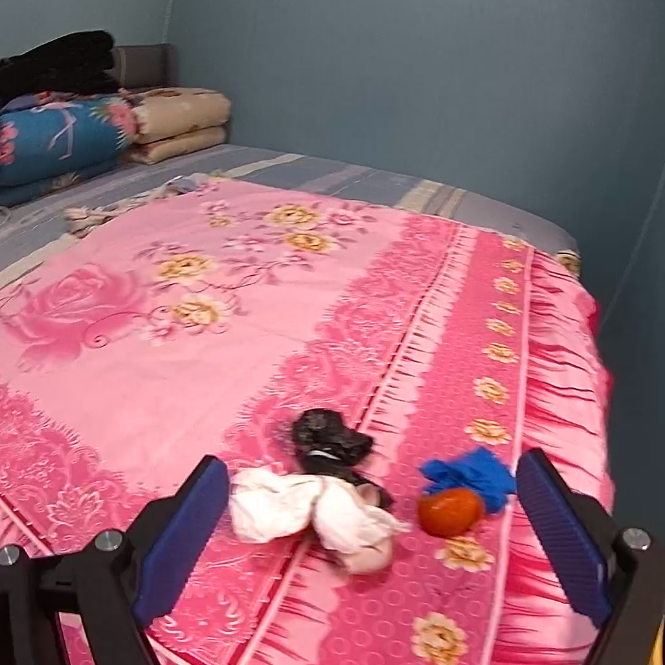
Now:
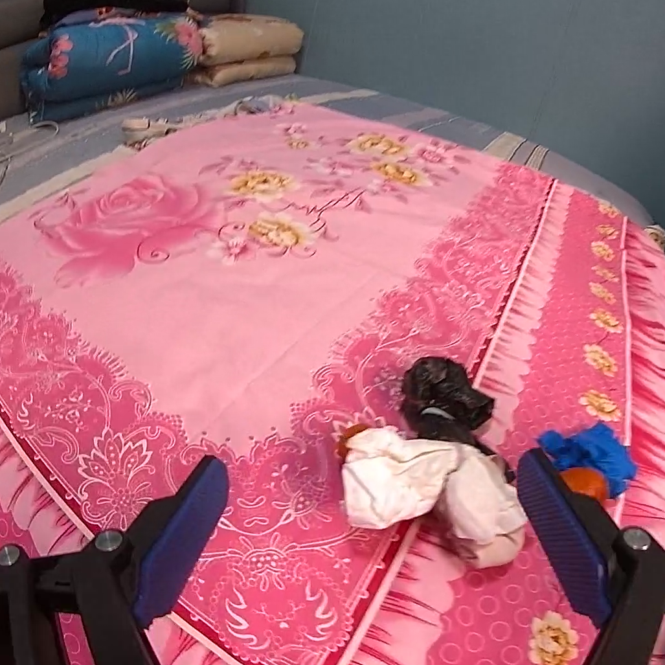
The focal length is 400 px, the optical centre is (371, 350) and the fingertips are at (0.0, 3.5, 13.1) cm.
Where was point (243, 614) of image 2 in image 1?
[173, 616]
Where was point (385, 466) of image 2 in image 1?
[263, 496]
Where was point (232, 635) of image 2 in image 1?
[164, 631]
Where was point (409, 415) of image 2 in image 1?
[301, 458]
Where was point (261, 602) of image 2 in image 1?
[186, 606]
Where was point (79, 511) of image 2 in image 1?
[51, 546]
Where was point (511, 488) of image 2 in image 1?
[375, 509]
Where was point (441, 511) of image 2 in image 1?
[315, 529]
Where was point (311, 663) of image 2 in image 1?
[224, 651]
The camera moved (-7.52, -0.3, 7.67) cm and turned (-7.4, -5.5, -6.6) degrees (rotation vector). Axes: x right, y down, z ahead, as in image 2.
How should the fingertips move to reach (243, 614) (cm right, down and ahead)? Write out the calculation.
In image 1: (173, 616)
Lens distortion: too large to triangulate
Depth by eye ~ 19.6 cm
Right of the camera ~ -7.8 cm
Down from the camera ~ 16.2 cm
From the fingertips = (right, down, depth) - fingertips = (-7.8, 16.2, 19.6) - (0.0, 3.5, 13.1) = (-7.8, 12.7, 6.5) cm
Between the fingers? no
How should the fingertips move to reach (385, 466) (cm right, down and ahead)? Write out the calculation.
In image 1: (263, 496)
Lens distortion: too large to triangulate
Depth by eye ~ 23.2 cm
Right of the camera ~ 0.9 cm
Down from the camera ~ 6.9 cm
From the fingertips = (right, down, depth) - fingertips = (0.9, 6.9, 23.2) - (0.0, 3.5, 13.1) = (0.9, 3.4, 10.1) cm
Between the fingers? no
